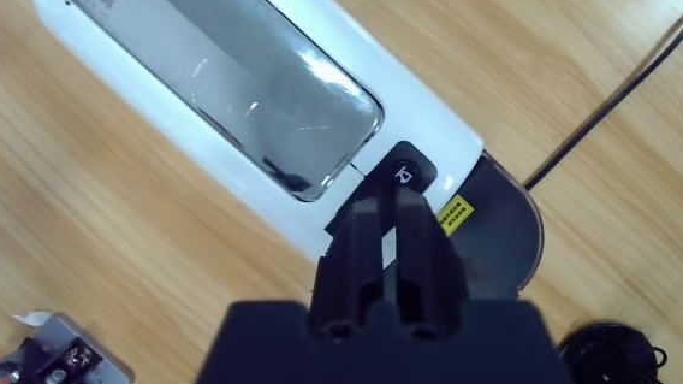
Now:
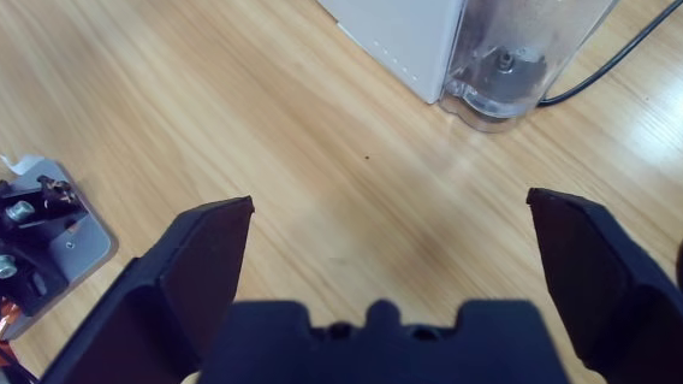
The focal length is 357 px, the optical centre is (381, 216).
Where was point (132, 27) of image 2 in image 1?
[73, 173]
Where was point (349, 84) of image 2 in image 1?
hidden
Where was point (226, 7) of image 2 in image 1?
[156, 144]
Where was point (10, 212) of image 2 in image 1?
[50, 382]
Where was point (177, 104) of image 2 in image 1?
[141, 254]
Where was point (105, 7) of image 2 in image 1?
[38, 151]
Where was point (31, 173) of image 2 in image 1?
[48, 328]
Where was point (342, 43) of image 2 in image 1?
hidden
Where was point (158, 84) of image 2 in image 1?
[118, 236]
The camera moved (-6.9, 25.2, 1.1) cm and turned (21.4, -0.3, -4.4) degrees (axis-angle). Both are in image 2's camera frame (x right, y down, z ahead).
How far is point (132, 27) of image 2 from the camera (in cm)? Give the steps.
Match in image 1: (73, 173)
Lens distortion: small
Corrected for the turn = (73, 173) rotated by (-21.4, 0.3, 4.4) degrees = (71, 284)
Shift in y = 284 - 27 = 257 px
Pixels from centre = 284 - 216 = 68 px
Depth = (focal length * move down - pixels from centre * move ahead) / shift = (357 * 25.2 - 68 * 1.1) / 257 = (8996.4 - 74.8) / 257 = 8921.6 / 257 = 34.7 cm
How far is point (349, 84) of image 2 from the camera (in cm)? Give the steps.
Match in image 1: hidden, so can't triangulate
Depth ~ 32.5 cm
